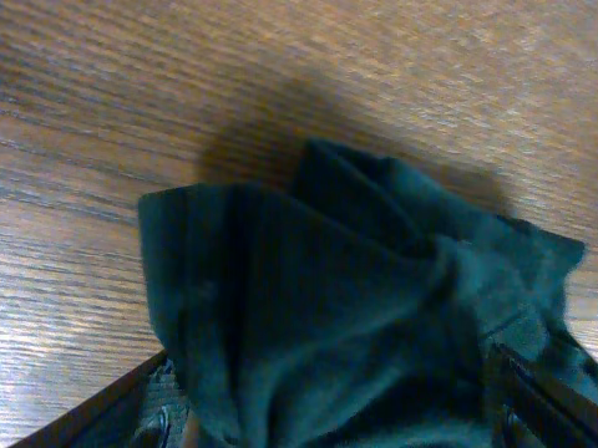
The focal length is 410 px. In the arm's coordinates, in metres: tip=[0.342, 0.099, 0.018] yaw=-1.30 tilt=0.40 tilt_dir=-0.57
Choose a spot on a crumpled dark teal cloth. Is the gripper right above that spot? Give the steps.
Crumpled dark teal cloth: at (350, 286)
Spot straight below the gripper: (333, 367)
Offset right in the image ≈ 0.003 m
Offset up in the image ≈ 0.021 m
Image right, in the arm's axes = (cos(yaw), sin(yaw)) = (cos(-1.30), sin(-1.30)) = (0.267, -0.964)
Image up, in the arm's axes = (-sin(yaw), cos(yaw)) = (0.964, 0.267)
Move = offset right * image right + offset up * image up = 0.003 * (0.267, -0.964) + 0.021 * (0.964, 0.267) = (0.021, 0.003) m
Target = tip + move = (0.342, 0.099) + (0.021, 0.003) = (0.363, 0.102) m
Distance to move = sqrt(0.021^2 + 0.003^2) = 0.021 m
Lined up (within 0.02 m)? 0.021 >= 0.02, so no
